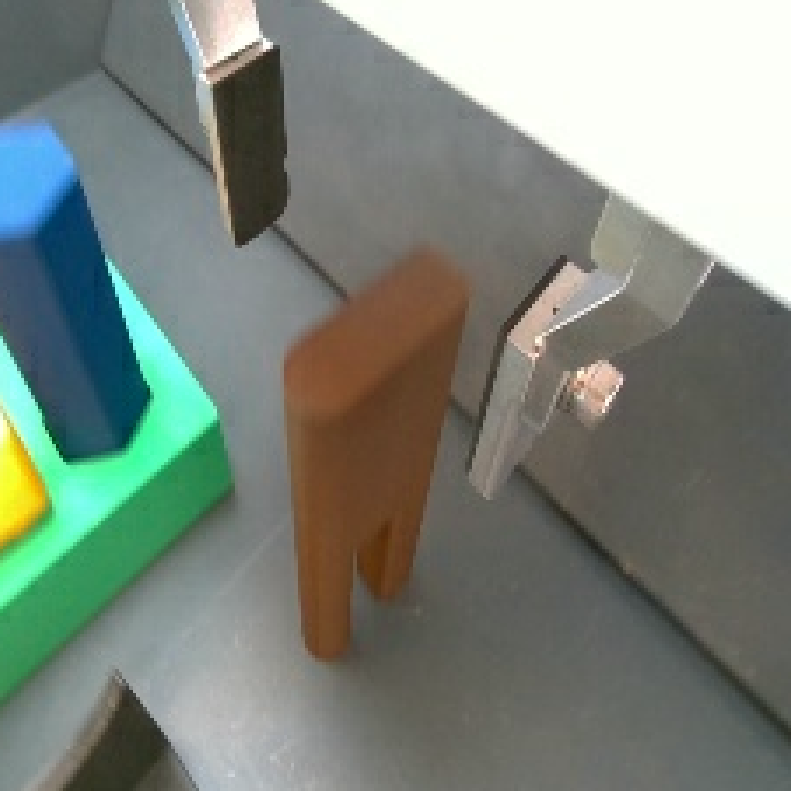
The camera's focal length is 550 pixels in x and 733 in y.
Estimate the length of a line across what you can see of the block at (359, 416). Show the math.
Actual size ≈ 14.9 cm
Edges: (311, 650), (389, 273)
Size in pixels = √((389 − 311)² + (650 − 273)²) = 385 px
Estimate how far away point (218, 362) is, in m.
0.350
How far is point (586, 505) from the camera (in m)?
0.291
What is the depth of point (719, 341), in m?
0.257
